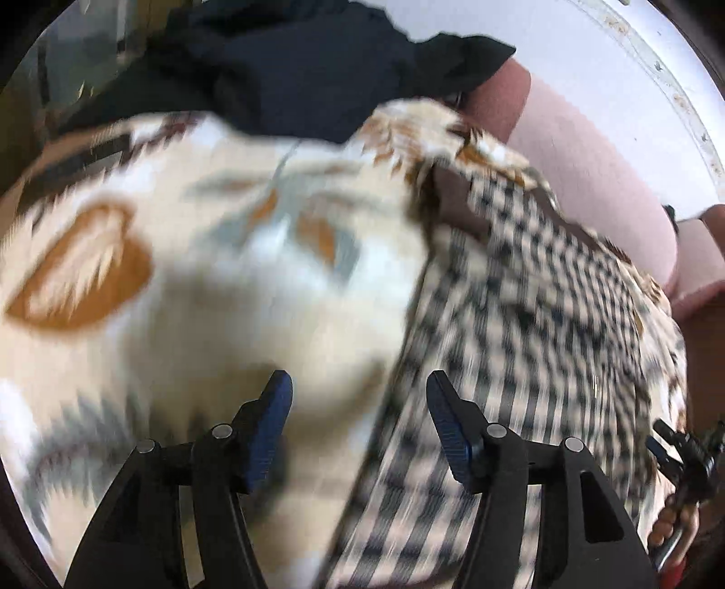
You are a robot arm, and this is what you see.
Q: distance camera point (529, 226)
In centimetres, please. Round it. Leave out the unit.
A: 30
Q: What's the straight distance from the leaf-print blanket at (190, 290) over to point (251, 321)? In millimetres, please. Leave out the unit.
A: 45
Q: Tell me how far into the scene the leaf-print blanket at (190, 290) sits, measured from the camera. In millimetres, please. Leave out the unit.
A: 145
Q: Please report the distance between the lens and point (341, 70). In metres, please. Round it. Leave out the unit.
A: 0.22
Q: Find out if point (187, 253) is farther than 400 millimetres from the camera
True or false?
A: false
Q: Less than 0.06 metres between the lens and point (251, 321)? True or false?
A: false
